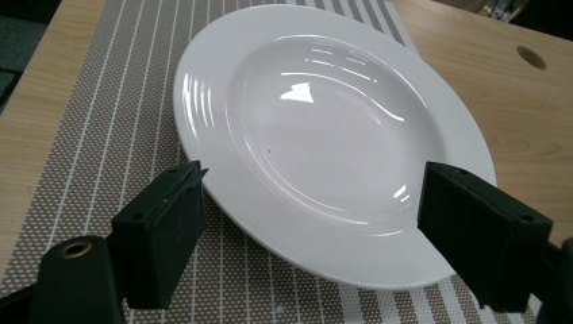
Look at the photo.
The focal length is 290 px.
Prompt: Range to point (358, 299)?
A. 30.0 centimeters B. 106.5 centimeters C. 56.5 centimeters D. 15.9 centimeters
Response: D.

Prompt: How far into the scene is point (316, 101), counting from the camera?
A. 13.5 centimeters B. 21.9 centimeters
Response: B.

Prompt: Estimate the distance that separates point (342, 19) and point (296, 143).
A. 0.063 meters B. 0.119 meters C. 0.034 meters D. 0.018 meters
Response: B.

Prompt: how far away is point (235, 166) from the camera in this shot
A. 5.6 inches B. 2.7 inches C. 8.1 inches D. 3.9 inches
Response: A.

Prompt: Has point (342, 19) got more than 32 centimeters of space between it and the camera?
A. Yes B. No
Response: B.

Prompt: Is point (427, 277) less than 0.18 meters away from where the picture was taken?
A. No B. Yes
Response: B.

